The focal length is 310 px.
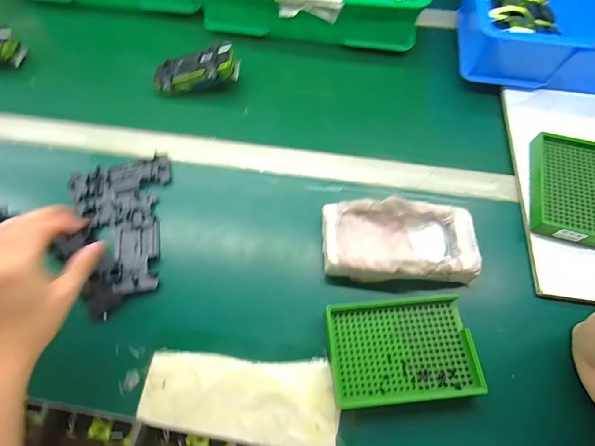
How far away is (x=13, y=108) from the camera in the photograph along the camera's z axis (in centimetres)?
52.4

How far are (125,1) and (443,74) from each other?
589mm

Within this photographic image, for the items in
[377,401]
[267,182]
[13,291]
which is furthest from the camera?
[267,182]

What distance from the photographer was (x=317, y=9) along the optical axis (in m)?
0.480

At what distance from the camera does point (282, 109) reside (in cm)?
62.1

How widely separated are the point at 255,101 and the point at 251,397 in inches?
20.16

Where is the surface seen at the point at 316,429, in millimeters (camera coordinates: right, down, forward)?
(17, 193, 294)

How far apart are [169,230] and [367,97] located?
0.418 metres

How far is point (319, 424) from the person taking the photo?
0.295 meters

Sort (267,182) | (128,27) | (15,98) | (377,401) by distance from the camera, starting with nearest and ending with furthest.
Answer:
(377,401) → (267,182) → (15,98) → (128,27)

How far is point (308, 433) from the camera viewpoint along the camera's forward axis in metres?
0.292

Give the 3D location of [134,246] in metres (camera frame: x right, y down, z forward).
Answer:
(-0.192, 0.027, 0.370)

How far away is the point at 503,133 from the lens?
0.456 metres

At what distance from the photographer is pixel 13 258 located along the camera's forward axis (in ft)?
0.805

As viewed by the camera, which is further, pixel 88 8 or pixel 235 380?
pixel 88 8

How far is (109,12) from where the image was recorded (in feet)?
1.988

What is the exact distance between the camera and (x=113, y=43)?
0.594m

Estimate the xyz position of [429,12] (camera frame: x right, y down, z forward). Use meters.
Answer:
(0.242, -0.385, 0.575)

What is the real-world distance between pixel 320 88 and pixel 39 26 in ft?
1.746

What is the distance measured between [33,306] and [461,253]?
1.272 ft

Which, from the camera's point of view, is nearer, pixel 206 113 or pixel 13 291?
pixel 13 291

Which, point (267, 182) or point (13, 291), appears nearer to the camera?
point (13, 291)

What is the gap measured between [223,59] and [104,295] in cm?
35.5
